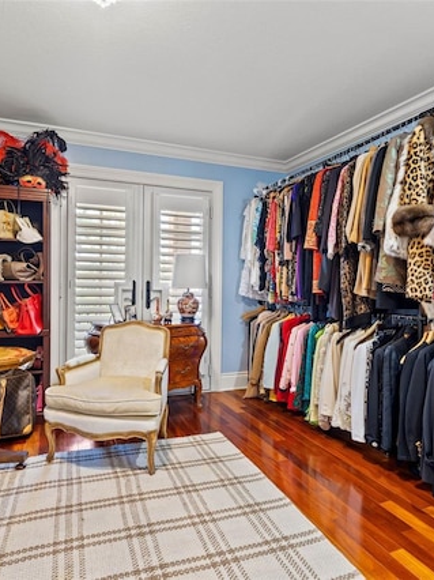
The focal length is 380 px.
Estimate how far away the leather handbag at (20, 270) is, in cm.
310.9
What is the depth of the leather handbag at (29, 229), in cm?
310.7
